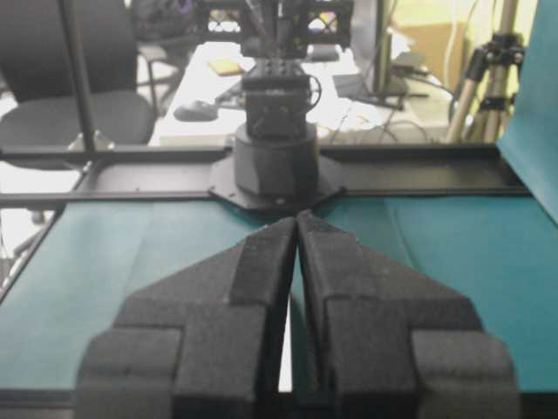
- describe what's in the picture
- a dark two-fingered gripper is over a teal work surface with a dark frame, with a black robot-like stand on a round base behind it and a cluttered room in the background.
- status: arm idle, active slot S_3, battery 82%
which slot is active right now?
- slot S_3
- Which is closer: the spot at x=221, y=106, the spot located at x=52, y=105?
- The spot at x=221, y=106.
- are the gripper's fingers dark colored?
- yes, the gripper's fingers are dark.
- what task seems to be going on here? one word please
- none
